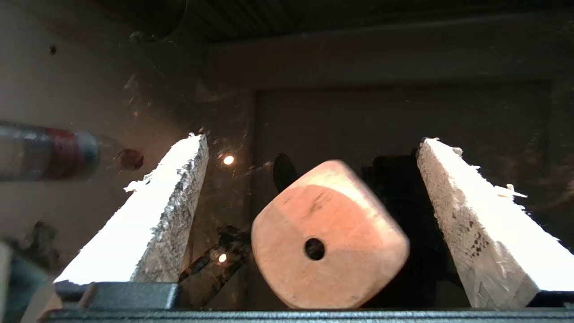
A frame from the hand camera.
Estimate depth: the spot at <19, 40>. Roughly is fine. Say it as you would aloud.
Twenty-eight centimetres
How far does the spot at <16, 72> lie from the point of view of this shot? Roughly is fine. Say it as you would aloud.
Twenty-eight centimetres
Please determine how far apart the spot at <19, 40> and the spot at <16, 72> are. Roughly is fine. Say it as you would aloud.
Three centimetres
